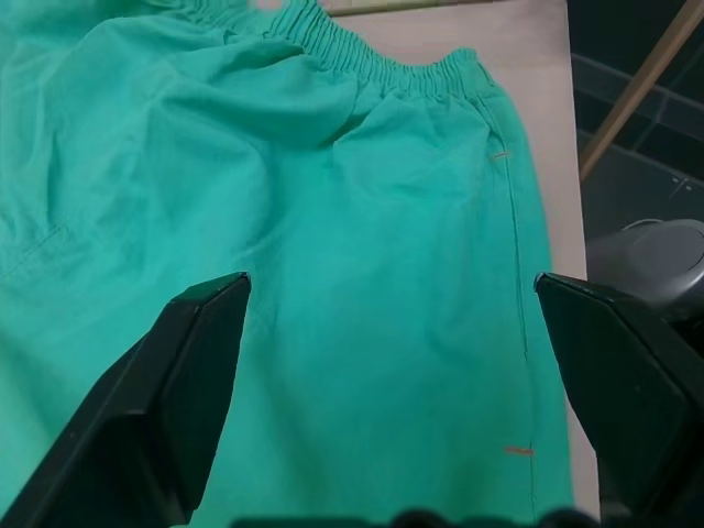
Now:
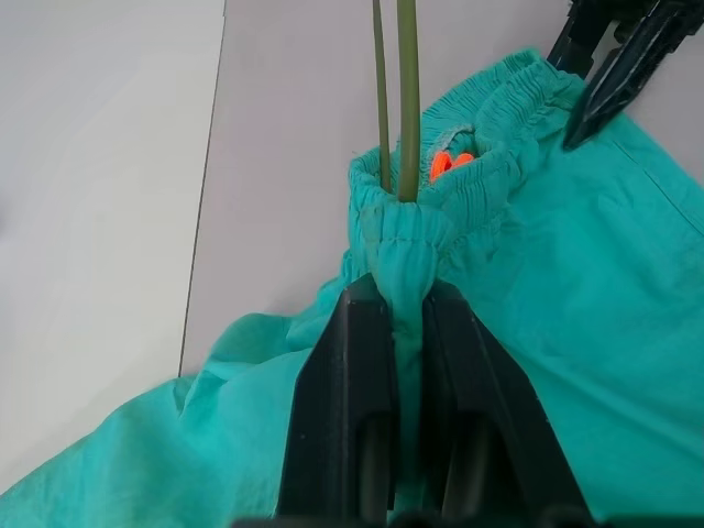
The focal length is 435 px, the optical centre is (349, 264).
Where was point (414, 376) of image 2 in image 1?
moved
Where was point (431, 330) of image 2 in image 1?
on the gripper
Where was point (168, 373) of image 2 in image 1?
out of view
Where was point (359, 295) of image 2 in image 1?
on the gripper
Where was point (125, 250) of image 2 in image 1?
out of view
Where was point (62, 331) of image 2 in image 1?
out of view
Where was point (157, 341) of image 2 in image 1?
out of view
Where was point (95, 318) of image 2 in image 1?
out of view
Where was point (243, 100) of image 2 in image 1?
out of view
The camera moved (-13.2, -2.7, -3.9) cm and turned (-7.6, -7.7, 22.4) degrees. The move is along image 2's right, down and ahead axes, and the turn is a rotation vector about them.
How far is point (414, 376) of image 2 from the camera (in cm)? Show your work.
In image 1: it moved, so can't triangulate
Depth by eye ~ 7.2 cm
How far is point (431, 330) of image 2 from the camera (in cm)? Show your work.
In image 1: it moves with the camera, so can't triangulate
Depth by eye ~ 6.9 cm
